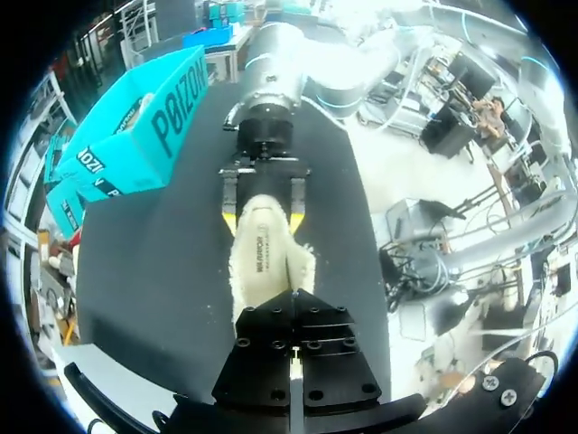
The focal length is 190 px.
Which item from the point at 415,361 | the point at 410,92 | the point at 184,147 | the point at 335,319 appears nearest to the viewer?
the point at 335,319

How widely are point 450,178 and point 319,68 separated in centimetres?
216.1

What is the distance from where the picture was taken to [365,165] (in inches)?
53.66

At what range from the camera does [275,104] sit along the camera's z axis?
0.214 metres

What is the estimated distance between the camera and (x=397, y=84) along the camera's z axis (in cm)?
148.3

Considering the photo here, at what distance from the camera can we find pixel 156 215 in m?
0.283

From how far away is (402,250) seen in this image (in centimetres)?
96.0

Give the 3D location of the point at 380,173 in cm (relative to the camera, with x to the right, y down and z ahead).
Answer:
(67.3, -39.1, 135.9)

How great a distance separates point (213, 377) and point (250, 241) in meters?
0.232

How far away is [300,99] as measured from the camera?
9.39 inches

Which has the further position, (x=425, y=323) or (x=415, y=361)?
(x=415, y=361)

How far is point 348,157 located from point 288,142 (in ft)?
0.714

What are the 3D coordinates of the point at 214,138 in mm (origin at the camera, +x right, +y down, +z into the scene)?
(-174, -183, 359)

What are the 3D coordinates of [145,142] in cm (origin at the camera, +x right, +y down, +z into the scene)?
(-23.5, -12.7, 21.2)

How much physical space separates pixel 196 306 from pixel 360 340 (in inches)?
10.49

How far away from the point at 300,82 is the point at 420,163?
1.823 meters

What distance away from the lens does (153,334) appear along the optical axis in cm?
21.1

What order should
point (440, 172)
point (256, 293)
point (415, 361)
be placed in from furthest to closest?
point (440, 172) → point (415, 361) → point (256, 293)

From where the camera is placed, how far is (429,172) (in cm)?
150.3

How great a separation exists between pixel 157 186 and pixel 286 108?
11.08 inches

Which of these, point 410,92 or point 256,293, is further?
point 410,92

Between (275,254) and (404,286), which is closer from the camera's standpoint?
(275,254)

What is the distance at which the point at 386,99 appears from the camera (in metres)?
1.592
